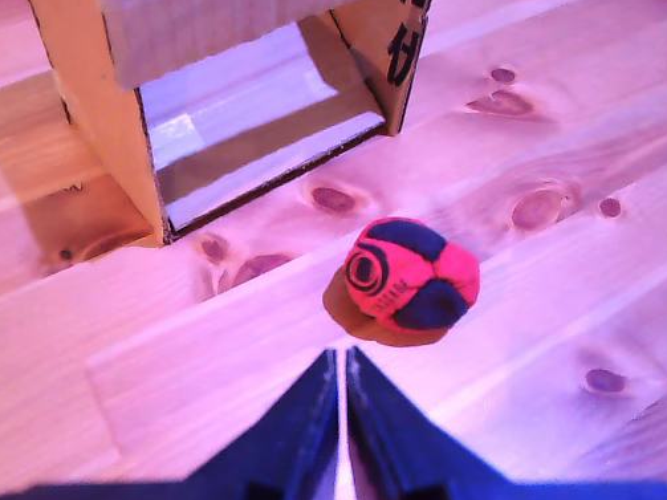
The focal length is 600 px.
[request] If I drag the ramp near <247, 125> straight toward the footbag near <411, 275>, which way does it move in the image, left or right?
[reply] right
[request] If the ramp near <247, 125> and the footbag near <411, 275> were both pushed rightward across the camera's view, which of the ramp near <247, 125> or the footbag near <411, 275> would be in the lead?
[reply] the footbag
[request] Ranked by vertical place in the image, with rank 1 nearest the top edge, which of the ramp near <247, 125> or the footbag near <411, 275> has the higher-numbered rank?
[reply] the footbag
